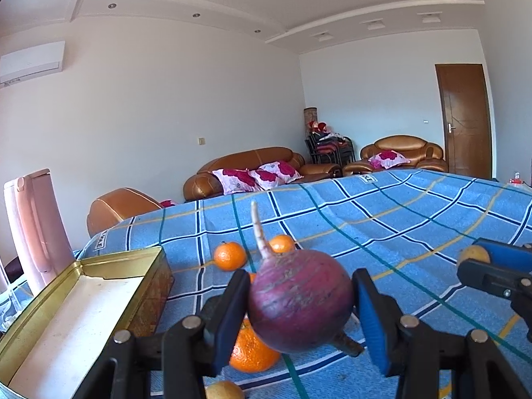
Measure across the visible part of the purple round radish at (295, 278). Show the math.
Actual span ≈ 4.3 cm
Endpoints: (254, 277), (351, 280)
Span in pixels = √((351 − 254)² + (280 − 277)²) = 97 px
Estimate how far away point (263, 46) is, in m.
3.490
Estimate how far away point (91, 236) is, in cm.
151.7
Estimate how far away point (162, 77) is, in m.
2.200
